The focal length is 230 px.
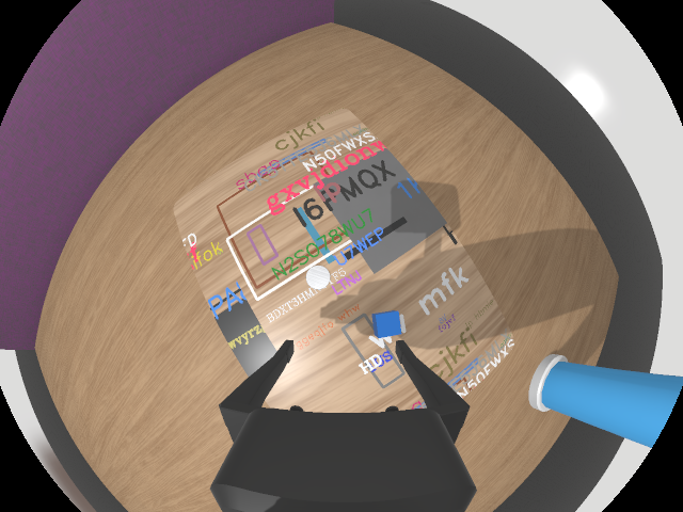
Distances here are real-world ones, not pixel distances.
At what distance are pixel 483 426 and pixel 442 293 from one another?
0.660 feet

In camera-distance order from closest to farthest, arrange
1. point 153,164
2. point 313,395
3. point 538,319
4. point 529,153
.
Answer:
point 313,395 → point 538,319 → point 153,164 → point 529,153

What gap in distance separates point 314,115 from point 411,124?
0.143 metres

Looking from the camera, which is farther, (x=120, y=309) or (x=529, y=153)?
(x=529, y=153)

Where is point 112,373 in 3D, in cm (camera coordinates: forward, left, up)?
(19.1, 36.3, -18.7)

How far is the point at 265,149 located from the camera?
0.883ft

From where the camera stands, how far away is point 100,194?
0.836 ft

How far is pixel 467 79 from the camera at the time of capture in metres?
1.190

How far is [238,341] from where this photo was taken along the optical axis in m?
0.218

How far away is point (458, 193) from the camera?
264 millimetres

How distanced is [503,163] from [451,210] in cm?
15.6

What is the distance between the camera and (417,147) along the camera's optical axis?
0.278 m

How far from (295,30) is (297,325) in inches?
24.84

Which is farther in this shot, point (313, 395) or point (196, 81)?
point (196, 81)

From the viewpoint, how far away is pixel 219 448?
0.185 m

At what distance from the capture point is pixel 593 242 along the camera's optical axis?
0.264 meters

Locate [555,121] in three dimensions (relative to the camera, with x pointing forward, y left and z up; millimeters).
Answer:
(1208, -2074, 1309)
